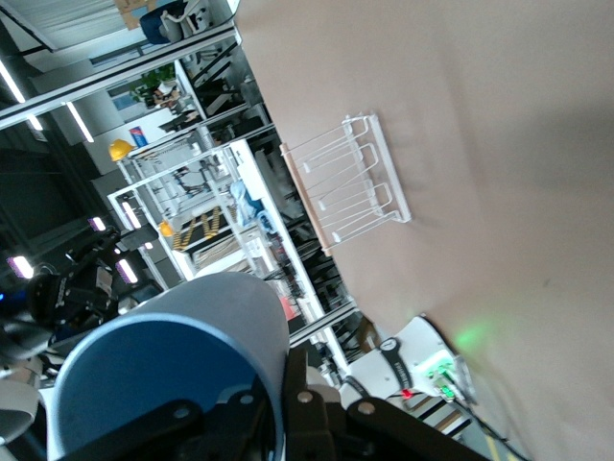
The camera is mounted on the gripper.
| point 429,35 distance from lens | 18.9 inches. |
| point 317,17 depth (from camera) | 28.8 inches. |
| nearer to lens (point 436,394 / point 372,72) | Point 372,72. |
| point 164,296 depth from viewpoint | 5.9 inches. |
